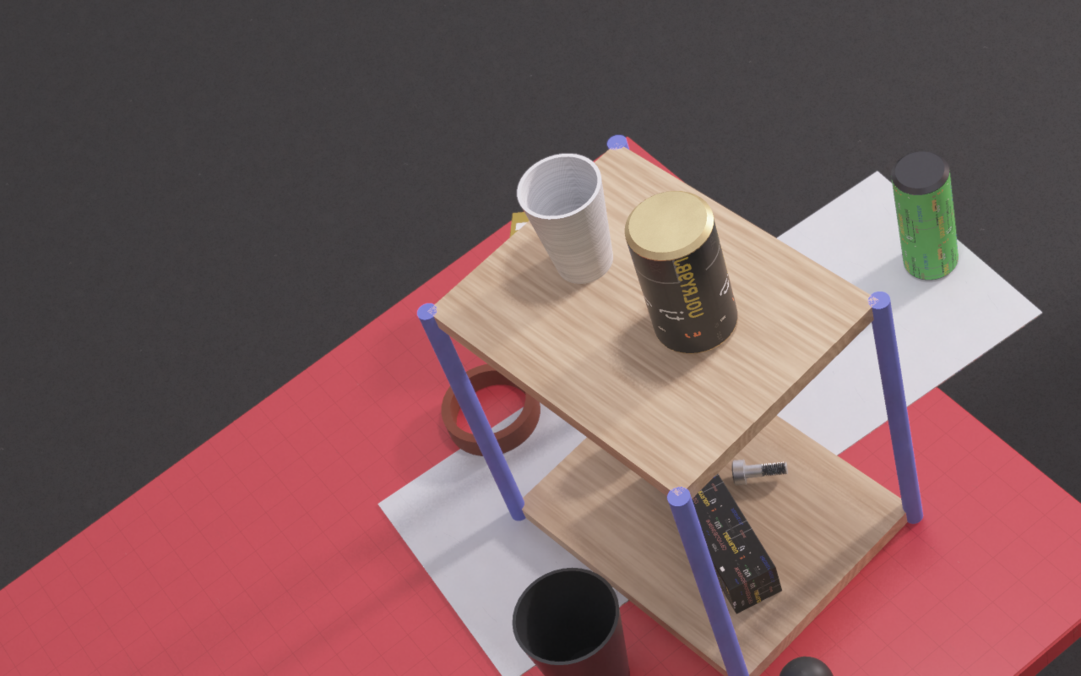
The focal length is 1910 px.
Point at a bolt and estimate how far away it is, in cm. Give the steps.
Pixel: (755, 471)
Endpoints: (732, 472), (787, 472)
Size in pixels = 787 - 732 = 55 px
True size ~ 5.0 cm
Distance = focal length * true size / size in pixels = 1910 * 5.0 / 55 = 173.6 cm
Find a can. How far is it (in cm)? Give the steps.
Pixel: (681, 271)
Endpoints: (640, 284), (724, 260)
Size in pixels = sqrt((724 - 640)**2 + (284 - 260)**2) = 87 px
True size ~ 6.4 cm
Distance = focal length * true size / size in pixels = 1910 * 6.4 / 87 = 140.5 cm
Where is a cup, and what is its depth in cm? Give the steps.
Pixel: (573, 231)
Endpoints: (543, 158), (607, 271)
Size in pixels = sqrt((607 - 543)**2 + (271 - 158)**2) = 130 px
True size ~ 10.4 cm
Distance = focal length * true size / size in pixels = 1910 * 10.4 / 130 = 152.8 cm
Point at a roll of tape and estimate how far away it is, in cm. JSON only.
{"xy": [503, 436], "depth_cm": 182.6}
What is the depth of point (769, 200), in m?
2.782
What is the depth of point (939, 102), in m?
2.819
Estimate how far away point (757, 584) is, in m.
1.640
